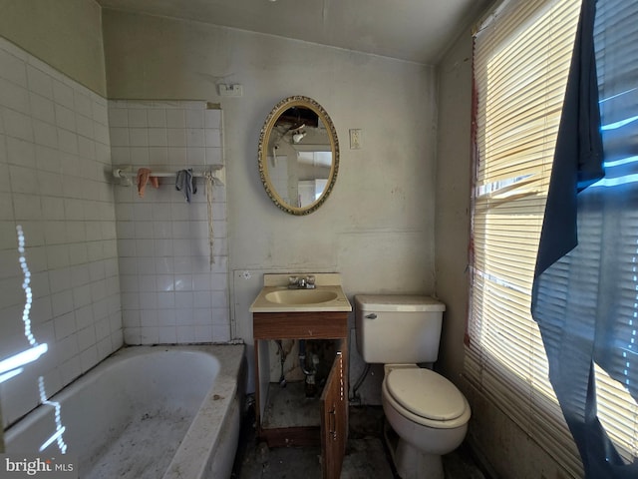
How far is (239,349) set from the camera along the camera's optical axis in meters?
1.66

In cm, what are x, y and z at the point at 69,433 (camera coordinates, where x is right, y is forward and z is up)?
(-117, 123, -91)

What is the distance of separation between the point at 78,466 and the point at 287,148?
76.5 inches

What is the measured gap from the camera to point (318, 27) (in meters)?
1.50

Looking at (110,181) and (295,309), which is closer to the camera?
(295,309)

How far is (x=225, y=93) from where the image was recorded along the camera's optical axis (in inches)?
64.7

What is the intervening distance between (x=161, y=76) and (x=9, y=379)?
169 cm

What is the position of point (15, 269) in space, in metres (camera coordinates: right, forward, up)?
(-1.28, 1.10, -0.13)

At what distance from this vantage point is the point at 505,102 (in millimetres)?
1104

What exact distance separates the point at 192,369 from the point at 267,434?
23.4 inches

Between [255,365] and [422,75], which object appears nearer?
[255,365]

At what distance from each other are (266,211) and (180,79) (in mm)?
959

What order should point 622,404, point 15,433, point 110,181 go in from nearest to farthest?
1. point 622,404
2. point 15,433
3. point 110,181

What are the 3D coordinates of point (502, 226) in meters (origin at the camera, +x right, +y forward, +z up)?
(0.79, 1.13, 0.06)

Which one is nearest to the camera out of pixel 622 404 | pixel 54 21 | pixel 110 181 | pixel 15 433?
pixel 622 404

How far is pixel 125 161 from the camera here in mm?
1629

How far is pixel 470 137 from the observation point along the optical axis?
1353mm

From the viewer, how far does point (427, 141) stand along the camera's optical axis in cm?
171

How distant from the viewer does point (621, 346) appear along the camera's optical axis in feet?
2.13

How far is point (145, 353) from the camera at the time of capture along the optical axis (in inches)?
63.6

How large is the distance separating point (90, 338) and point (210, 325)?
0.62 meters

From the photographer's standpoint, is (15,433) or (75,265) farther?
(75,265)

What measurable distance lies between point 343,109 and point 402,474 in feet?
6.64
